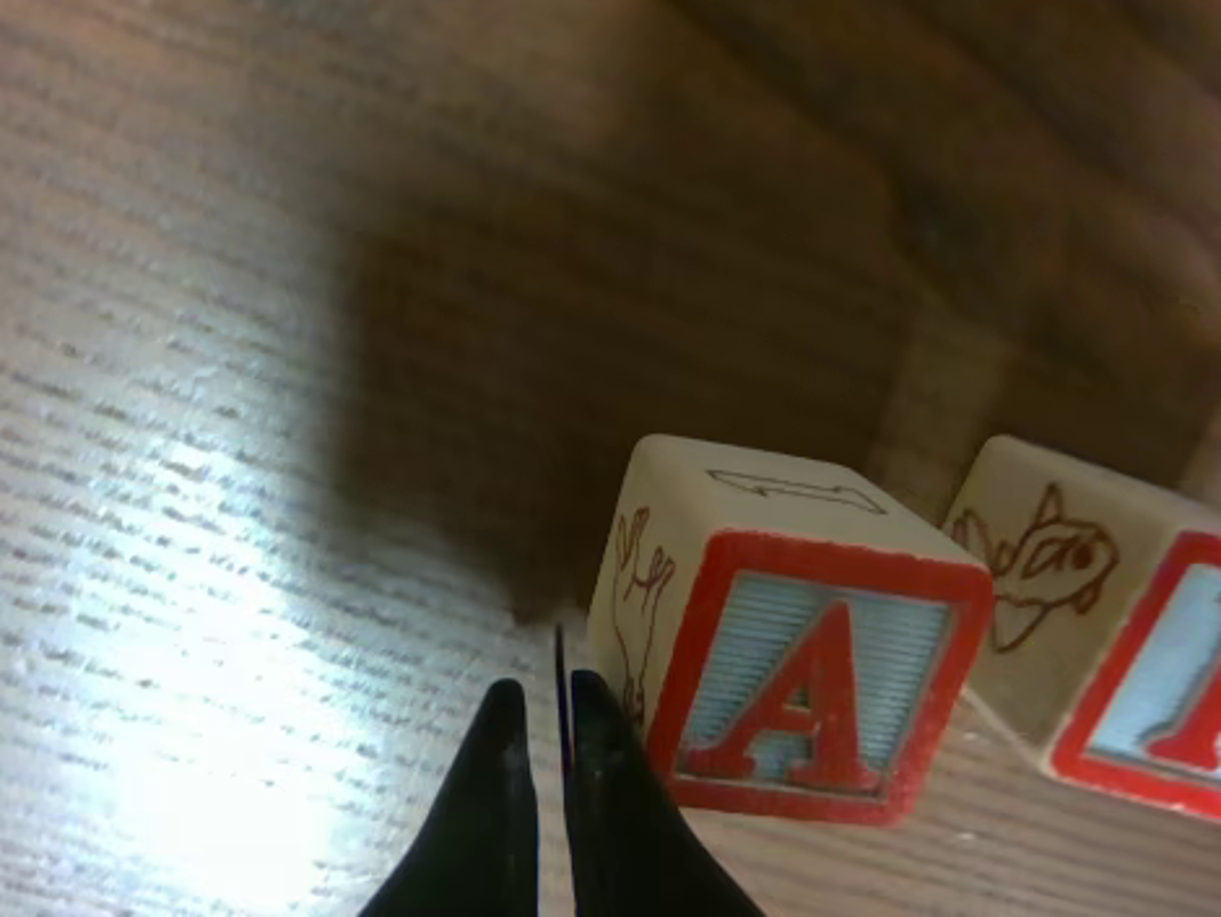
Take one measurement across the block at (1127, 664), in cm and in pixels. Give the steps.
Physical size ≈ 3.1 cm
Edges: (1080, 784), (1193, 502)
Size in pixels = sqrt((1193 - 1080)^2 + (784 - 502)^2) = 304 px
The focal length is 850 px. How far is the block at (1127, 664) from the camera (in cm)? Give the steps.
Depth = focal length * physical size / size in pixels = 850 * 3.1 / 304 = 8.7 cm
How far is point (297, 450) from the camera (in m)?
0.099
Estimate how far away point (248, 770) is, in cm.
11.1
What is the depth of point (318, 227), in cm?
9.2
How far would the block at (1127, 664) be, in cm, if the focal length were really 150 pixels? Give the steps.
Depth = focal length * physical size / size in pixels = 150 * 3.1 / 304 = 1.5 cm
